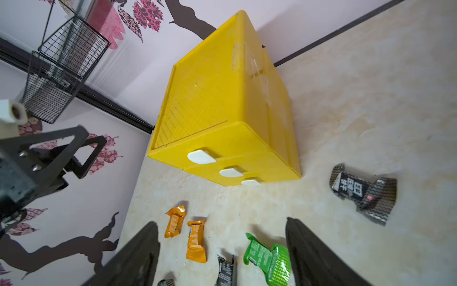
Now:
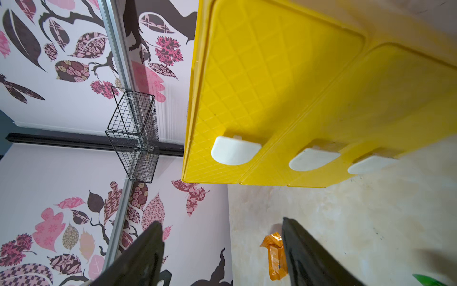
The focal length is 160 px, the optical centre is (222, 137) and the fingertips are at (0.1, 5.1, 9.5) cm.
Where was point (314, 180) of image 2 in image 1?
[223, 181]
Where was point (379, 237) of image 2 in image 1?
[239, 217]
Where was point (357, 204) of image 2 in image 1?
[237, 199]
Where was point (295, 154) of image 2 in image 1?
[225, 167]
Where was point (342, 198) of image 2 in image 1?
[231, 194]
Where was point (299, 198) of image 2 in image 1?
[207, 187]
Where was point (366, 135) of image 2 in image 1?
[255, 170]
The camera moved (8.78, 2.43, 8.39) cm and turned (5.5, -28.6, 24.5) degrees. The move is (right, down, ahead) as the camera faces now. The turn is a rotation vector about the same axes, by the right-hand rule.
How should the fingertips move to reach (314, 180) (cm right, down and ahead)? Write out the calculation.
Match in image 1: (223, 181)
Lens distortion: small, but non-square pixels can throw off triangulation
Depth ~ 21.8 cm
Right of the camera ~ 12.4 cm
Down from the camera ~ 5.5 cm
From the fingertips = (right, down, depth) - fingertips = (12.4, 5.5, 21.8) - (0.1, 5.1, 9.5) = (12.3, 0.4, 12.3) cm
Would closing now pinch that exact spot? no
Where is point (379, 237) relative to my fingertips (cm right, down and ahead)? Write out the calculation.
Match in image 1: (239, 217)
Lens distortion: small, but non-square pixels can throw off triangulation
Depth ~ 18.5 cm
Right of the camera ~ 18.1 cm
Down from the camera ~ 10.8 cm
From the fingertips = (right, down, depth) - fingertips = (18.1, 10.8, 18.5) - (0.1, 5.1, 9.5) = (18.0, 5.7, 9.0) cm
Would closing now pinch that exact spot? no
